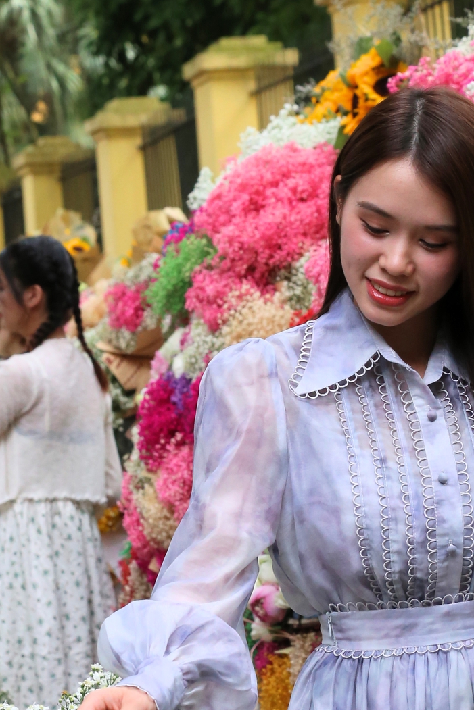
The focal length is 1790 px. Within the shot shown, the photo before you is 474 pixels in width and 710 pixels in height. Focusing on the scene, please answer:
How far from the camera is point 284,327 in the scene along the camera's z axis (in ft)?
16.9

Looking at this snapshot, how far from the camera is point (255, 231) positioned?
5.25 metres

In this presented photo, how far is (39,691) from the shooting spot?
5.97 meters

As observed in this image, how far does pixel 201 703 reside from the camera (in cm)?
227

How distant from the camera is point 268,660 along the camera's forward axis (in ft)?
16.3

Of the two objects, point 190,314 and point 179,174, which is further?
point 179,174

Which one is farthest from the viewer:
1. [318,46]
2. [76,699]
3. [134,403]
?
[318,46]

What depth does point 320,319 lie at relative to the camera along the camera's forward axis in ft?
8.29

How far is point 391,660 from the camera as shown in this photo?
237 centimetres

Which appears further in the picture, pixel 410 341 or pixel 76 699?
pixel 76 699

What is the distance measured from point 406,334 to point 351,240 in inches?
6.5

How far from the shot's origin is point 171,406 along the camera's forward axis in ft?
18.1

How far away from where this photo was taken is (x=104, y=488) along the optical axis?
20.2ft

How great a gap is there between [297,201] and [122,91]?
36.6 ft

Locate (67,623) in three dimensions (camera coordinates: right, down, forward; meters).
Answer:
(-0.57, 0.90, 6.07)

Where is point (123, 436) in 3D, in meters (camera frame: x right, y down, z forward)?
(-0.47, 0.34, 7.49)

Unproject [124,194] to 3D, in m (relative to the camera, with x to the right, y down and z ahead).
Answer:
(-0.77, -1.10, 12.23)

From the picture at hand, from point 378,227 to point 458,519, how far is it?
40 centimetres

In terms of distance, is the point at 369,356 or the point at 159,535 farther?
the point at 159,535

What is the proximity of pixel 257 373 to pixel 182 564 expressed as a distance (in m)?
0.28

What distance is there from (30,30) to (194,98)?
15.6 m

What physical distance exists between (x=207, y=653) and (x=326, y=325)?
51cm

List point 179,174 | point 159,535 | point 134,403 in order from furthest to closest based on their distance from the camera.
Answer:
1. point 179,174
2. point 134,403
3. point 159,535
